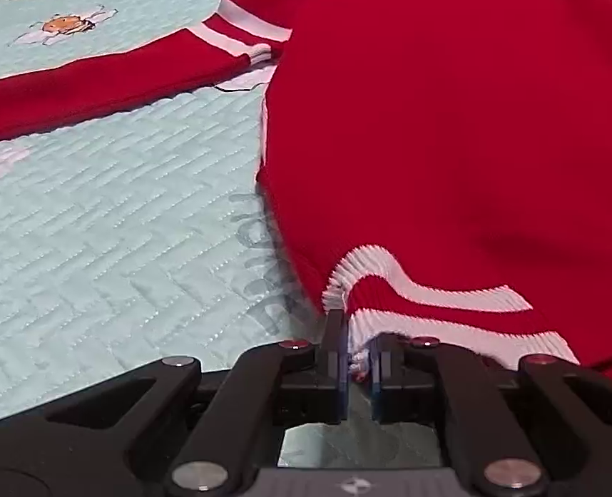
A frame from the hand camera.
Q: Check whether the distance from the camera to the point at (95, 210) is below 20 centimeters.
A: no
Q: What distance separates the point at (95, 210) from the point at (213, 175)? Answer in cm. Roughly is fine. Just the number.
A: 7
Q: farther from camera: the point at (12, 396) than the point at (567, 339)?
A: yes
